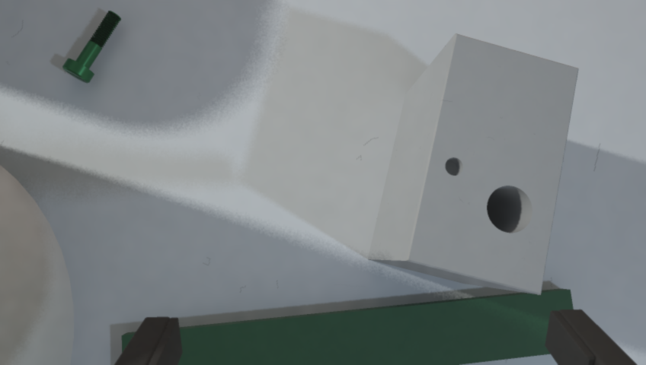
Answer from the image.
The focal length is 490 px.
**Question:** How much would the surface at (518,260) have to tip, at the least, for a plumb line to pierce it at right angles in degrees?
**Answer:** 0 degrees

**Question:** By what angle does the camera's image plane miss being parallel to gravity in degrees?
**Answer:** 80 degrees

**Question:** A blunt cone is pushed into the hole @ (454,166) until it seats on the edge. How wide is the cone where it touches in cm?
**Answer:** 0.6 centimeters

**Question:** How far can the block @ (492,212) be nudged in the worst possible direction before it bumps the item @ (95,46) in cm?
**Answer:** 12.6 centimeters

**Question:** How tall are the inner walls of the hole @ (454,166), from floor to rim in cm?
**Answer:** 0.5 centimeters

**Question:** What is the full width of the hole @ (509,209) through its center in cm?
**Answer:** 1.5 centimeters

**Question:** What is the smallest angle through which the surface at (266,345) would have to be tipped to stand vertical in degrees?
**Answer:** 90 degrees

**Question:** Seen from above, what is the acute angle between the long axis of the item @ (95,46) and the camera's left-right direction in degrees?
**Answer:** 63 degrees

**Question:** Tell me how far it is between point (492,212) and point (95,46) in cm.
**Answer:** 17.1 centimeters

